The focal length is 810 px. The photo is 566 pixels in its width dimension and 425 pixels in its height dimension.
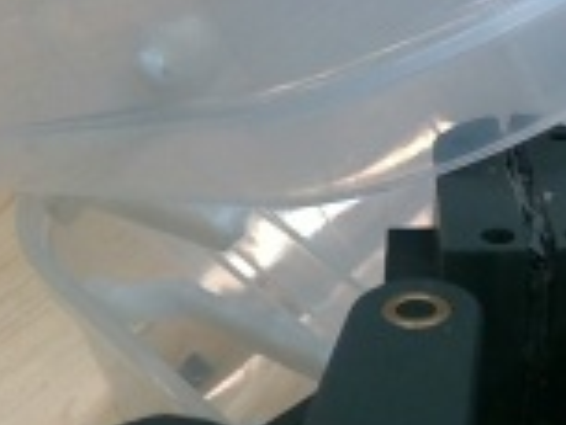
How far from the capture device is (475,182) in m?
0.097

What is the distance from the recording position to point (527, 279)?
0.275 ft

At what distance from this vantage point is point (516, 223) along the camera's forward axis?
8.8cm

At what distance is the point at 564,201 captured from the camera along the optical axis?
89 mm

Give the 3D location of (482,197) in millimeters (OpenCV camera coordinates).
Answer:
(24, -2, 93)

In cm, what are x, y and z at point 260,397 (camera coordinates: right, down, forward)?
(-0.7, 6.6, 29.5)

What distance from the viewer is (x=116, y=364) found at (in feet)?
0.966

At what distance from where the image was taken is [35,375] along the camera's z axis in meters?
0.306

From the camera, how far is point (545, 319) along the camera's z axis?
0.279 ft

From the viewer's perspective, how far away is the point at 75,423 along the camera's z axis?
29.5 centimetres

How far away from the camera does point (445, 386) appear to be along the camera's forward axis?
0.066 m

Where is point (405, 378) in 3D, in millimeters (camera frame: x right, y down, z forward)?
(10, 14, 68)
